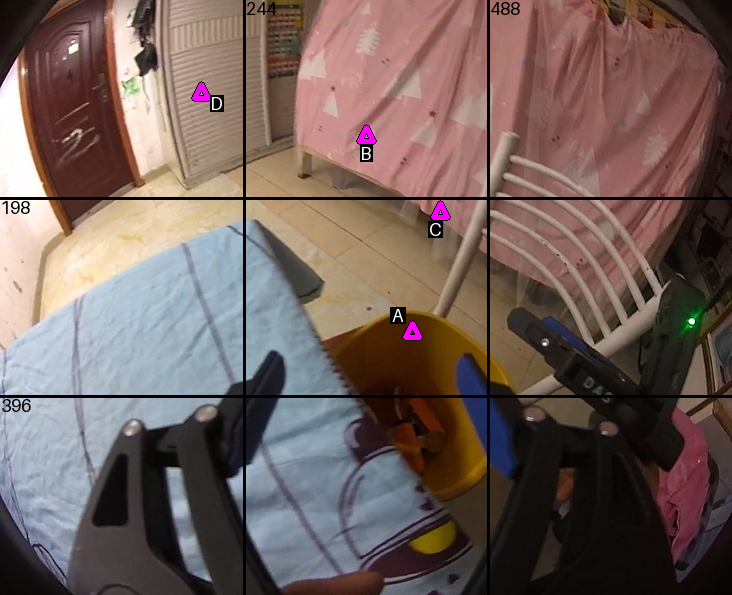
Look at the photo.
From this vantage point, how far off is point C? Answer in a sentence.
It's roughly 3.9 feet from the lens.
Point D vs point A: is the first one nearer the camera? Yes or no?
No.
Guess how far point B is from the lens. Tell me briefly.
Around 4.2 feet.
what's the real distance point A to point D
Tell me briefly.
~6.6 feet
